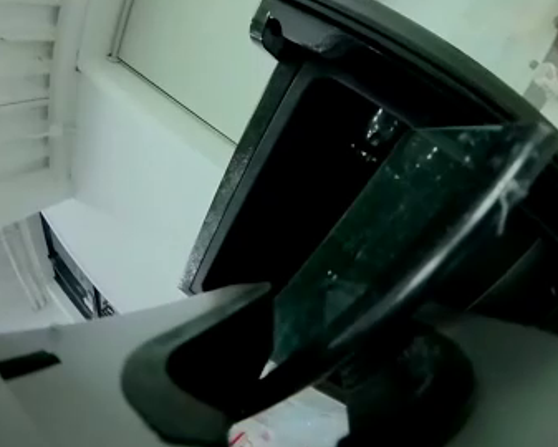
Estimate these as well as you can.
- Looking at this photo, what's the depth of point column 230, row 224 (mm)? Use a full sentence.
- The camera sees point column 230, row 224 at a depth of 268 millimetres.
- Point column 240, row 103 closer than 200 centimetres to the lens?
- Yep
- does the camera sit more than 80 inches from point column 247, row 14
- Nope
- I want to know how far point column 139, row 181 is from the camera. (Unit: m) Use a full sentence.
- The depth of point column 139, row 181 is 1.352 metres.
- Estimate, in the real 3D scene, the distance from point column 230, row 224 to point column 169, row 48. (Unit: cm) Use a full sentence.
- A string stretched from point column 230, row 224 to point column 169, row 48 would measure 132.4 centimetres.
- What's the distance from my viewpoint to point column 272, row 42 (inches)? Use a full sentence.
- Point column 272, row 42 has a depth from the camera of 5.8 inches.
